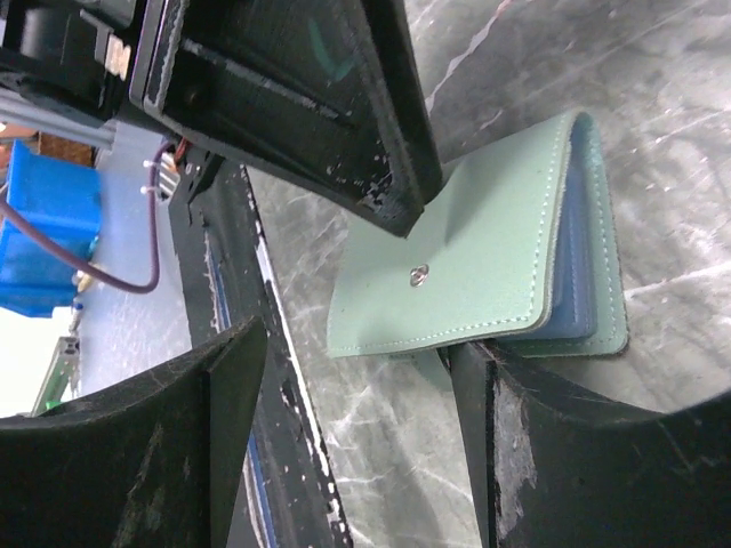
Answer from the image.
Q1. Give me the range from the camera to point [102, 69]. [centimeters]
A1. 35.0 centimeters.

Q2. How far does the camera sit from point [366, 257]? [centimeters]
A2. 18.4 centimeters.

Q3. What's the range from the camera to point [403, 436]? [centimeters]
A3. 18.5 centimeters.

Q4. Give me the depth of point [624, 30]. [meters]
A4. 0.142 meters.

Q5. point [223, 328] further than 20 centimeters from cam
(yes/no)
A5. Yes.

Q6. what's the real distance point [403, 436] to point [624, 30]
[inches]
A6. 6.5 inches.

